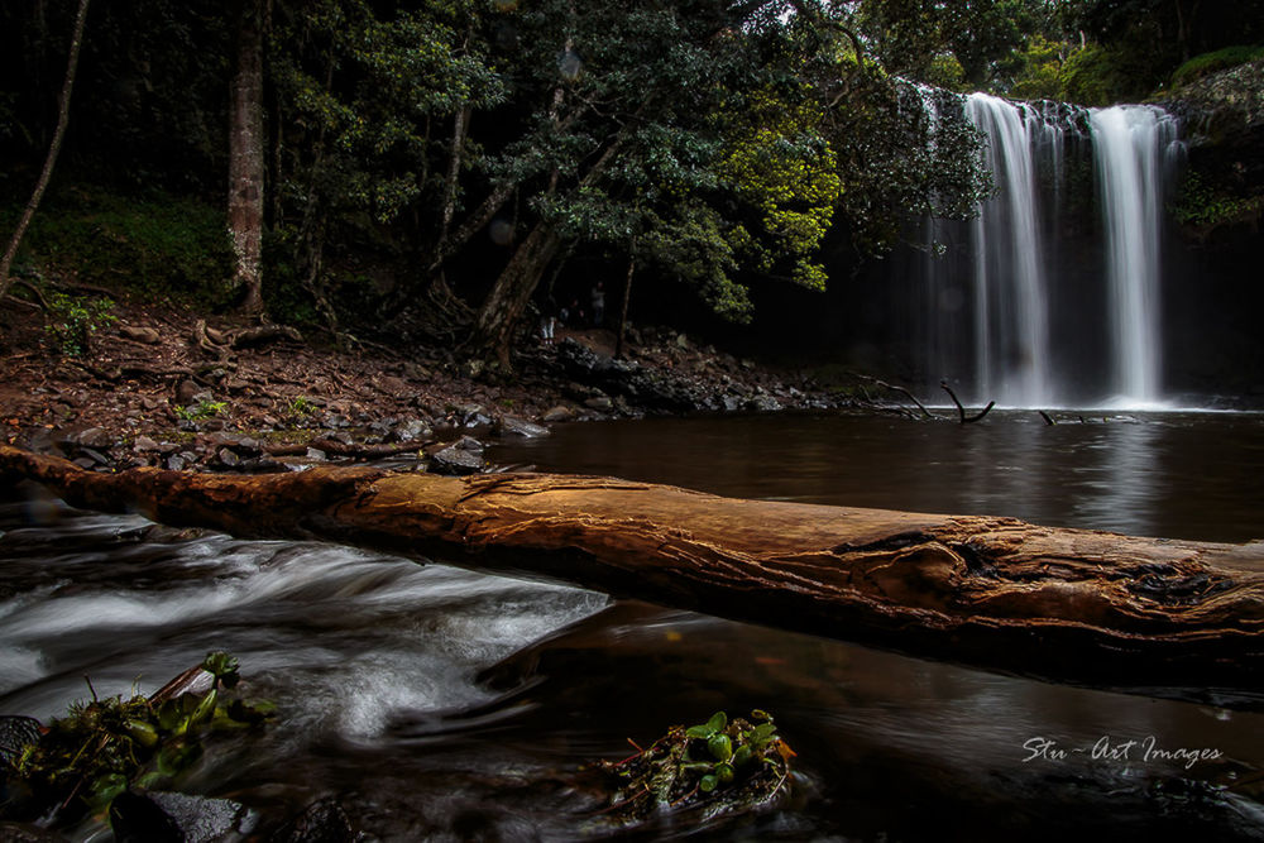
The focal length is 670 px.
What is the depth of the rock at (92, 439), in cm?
565.6
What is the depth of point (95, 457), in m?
5.27
